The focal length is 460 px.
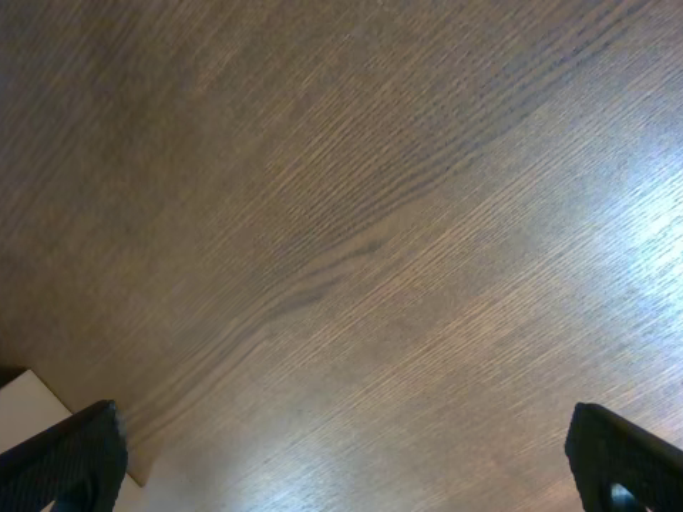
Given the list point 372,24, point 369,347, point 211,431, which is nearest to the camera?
point 372,24

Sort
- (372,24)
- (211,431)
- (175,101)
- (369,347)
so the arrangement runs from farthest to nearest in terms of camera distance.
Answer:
(211,431) > (369,347) > (175,101) > (372,24)

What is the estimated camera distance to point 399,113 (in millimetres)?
252

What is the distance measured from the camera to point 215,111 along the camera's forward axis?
0.264 meters

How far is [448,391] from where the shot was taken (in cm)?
31.1

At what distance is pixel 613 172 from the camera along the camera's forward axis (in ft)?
0.817

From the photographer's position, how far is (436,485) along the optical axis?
341mm

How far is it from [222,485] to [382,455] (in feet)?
0.436

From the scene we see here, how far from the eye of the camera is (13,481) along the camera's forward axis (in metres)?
0.065

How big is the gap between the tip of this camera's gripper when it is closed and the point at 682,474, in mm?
56

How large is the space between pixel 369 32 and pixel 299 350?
0.657 feet

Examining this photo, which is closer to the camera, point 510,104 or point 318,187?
point 510,104

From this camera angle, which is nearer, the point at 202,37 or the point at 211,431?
the point at 202,37

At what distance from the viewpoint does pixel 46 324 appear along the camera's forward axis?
33.2 centimetres

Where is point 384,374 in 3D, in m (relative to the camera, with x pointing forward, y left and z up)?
(0.312, -0.030, -0.080)

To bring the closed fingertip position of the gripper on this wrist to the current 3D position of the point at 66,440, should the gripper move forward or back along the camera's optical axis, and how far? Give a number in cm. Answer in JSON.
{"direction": "back", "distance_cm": 1.9}

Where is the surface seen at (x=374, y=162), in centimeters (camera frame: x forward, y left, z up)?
(26.3, -1.9, 5.3)

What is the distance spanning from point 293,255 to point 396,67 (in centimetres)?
12.4

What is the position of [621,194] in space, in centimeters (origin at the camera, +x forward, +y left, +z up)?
(25.2, -15.6, 3.5)

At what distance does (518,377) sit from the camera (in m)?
0.301

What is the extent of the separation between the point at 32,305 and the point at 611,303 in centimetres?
38.6

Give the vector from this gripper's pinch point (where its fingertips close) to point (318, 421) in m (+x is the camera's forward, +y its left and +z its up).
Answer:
(0.238, 0.018, -0.085)

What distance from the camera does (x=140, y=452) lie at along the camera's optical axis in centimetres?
36.6

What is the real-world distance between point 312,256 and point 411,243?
62 millimetres

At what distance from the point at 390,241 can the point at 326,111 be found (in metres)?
0.084

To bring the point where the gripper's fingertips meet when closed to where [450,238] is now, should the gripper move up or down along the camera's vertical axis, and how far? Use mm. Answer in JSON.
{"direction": "up", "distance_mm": 45}

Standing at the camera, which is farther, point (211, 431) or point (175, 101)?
point (211, 431)
